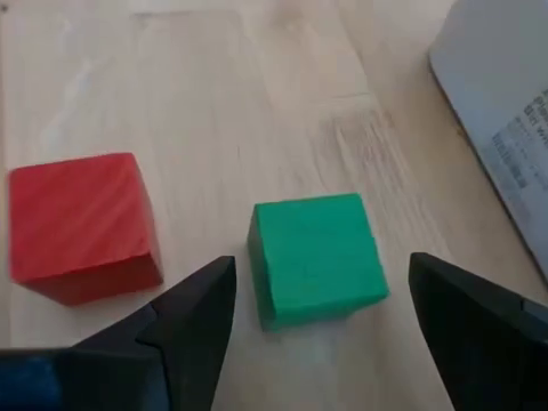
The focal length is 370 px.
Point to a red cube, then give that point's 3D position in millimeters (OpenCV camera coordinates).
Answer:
(83, 224), at (-44, 4, 87)

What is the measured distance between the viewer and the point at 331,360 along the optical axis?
0.112 m

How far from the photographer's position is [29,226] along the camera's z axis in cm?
8.5

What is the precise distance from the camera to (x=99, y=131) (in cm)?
13.1

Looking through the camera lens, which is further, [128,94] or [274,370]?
[128,94]

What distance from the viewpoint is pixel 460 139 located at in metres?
0.157

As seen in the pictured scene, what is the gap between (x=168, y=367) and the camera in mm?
60

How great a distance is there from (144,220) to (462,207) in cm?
11.8

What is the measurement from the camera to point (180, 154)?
0.435 feet

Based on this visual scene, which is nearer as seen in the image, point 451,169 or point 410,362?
point 410,362

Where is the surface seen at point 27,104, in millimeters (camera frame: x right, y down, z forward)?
(-86, -35, 131)

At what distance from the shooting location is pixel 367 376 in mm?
111

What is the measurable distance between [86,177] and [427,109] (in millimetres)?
139

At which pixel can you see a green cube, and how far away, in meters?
(316, 257), 0.093 meters

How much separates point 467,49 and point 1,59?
177mm

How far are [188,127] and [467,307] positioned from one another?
108 mm

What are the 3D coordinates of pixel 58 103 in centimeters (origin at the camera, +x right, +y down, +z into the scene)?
(-7.7, -3.7, 13.3)

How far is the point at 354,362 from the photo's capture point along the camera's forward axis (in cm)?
11.3

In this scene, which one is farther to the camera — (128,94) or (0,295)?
(128,94)
